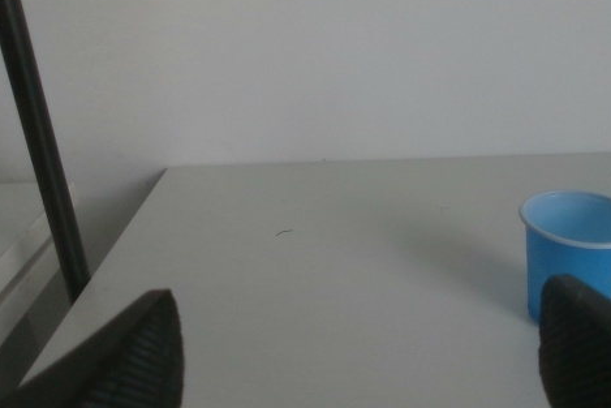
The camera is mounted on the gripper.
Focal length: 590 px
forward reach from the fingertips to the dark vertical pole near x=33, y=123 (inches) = 11.3
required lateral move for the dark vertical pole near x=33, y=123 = left
